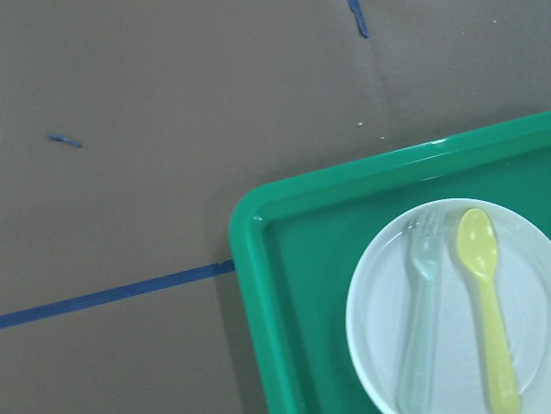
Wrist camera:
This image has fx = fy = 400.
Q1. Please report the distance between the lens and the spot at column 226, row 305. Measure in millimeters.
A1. 319 millimetres.

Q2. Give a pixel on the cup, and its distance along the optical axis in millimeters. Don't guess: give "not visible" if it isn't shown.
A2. not visible

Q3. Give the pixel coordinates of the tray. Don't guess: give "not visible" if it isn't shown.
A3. column 257, row 259

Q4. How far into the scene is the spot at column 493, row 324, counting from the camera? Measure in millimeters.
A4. 321 millimetres.

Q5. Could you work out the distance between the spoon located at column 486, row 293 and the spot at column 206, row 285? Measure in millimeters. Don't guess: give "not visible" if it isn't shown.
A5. 227 millimetres.

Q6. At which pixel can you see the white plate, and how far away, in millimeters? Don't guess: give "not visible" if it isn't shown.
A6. column 369, row 320, 321 millimetres

